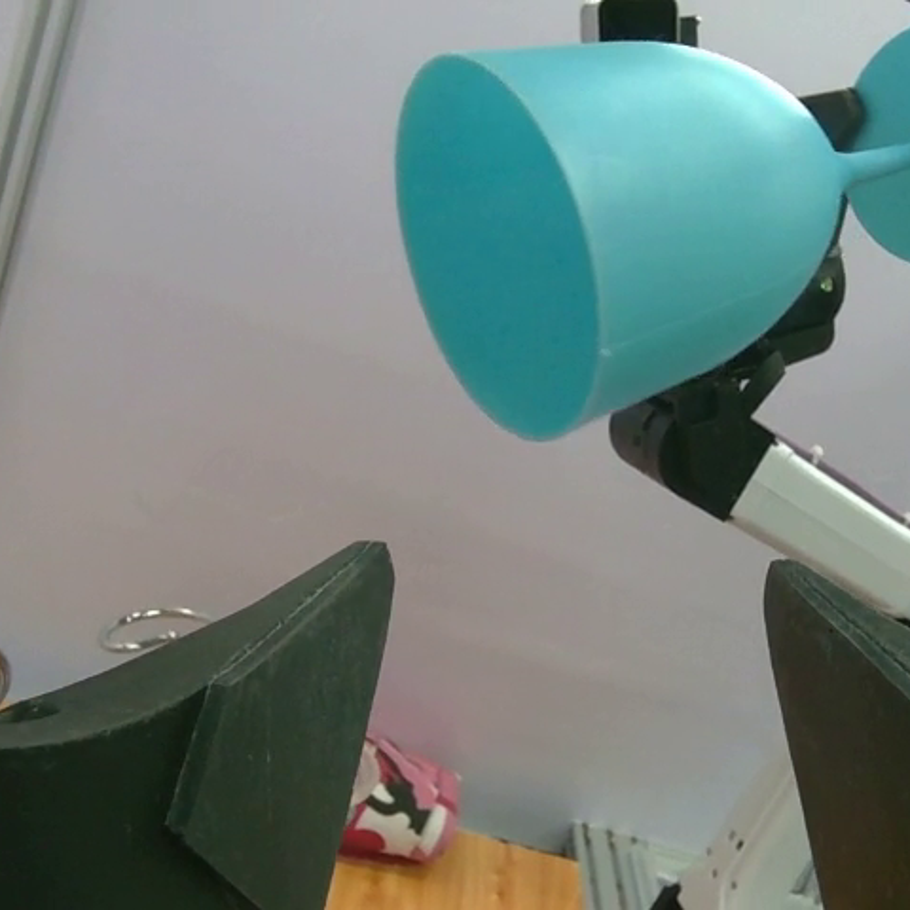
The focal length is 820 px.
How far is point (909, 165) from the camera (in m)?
0.249
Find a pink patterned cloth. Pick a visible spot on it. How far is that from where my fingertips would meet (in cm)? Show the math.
Where the fingertips would meet: at (573, 565), depth ≈ 14.9 cm
Pink patterned cloth: at (404, 795), depth ≈ 75.1 cm
Forward = object depth - fingertip depth = 75.1 - 14.9 = 60.2 cm
Right of the fingertips ≈ -15.8 cm
Down from the fingertips ≈ 28.7 cm
Total distance = sqrt(forward^2 + right^2 + down^2) = sqrt(60.2^2 + (-15.8)^2 + 28.7^2) = 68.5 cm
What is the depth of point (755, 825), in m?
0.577
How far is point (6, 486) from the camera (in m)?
0.800
